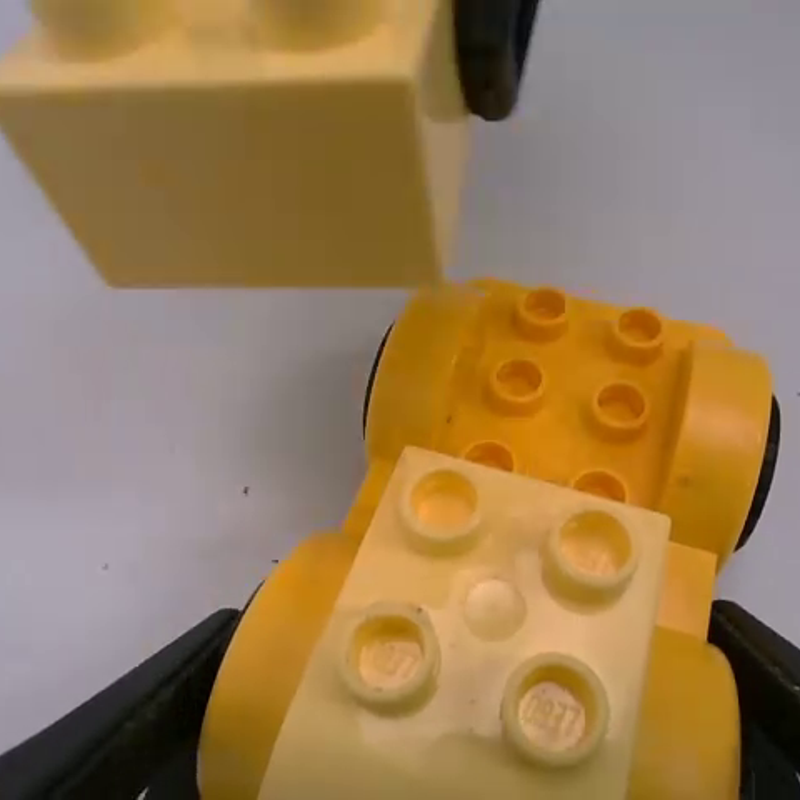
Prompt: How far into the scene is the light yellow block at (490, 610), counting from the camera?
Response: about 2.6 inches

Prompt: Shift needed to aim at the light yellow block at (490, 610), excluding any forward motion?
Response: 0.1 inches to the right, then 1.0 inches up

